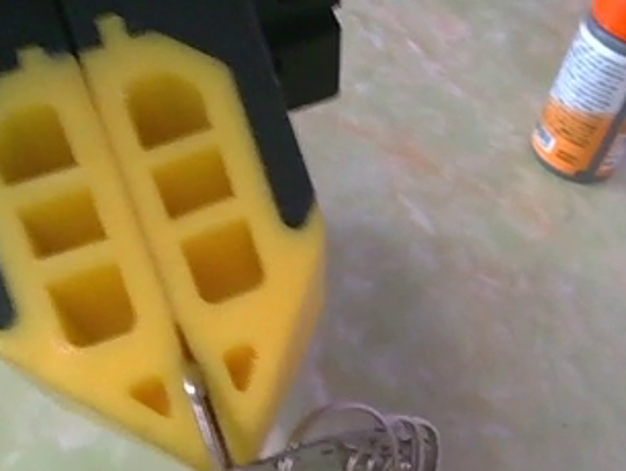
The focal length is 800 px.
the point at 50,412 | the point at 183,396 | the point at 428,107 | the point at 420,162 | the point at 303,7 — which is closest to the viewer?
the point at 183,396

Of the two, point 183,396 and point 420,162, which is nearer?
point 183,396

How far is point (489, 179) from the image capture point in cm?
44.5

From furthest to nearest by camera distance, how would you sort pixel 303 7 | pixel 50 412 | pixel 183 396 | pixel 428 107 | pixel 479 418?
pixel 428 107, pixel 479 418, pixel 50 412, pixel 303 7, pixel 183 396

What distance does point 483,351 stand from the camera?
35.9 cm

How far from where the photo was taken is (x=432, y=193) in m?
0.429

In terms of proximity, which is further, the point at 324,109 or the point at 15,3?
the point at 324,109

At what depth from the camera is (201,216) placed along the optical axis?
11.6 cm

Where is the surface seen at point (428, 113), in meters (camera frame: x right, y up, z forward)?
(0.070, 0.073, 0.480)

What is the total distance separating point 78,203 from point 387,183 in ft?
1.063

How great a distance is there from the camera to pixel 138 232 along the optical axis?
0.378 feet

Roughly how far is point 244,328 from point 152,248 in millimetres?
17

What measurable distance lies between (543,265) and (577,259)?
0.022 meters

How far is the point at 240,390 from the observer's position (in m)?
0.115

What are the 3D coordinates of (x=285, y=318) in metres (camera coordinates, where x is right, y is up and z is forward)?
(-0.004, -0.012, 0.116)

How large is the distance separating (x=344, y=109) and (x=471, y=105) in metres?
0.083

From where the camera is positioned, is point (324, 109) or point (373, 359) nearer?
point (373, 359)

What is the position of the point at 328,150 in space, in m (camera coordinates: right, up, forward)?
(0.009, 0.046, 0.440)

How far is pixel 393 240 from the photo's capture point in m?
0.400

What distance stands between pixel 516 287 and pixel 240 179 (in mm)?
296

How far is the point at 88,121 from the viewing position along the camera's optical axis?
0.116 meters

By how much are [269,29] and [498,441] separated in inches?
8.85

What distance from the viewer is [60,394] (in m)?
0.113
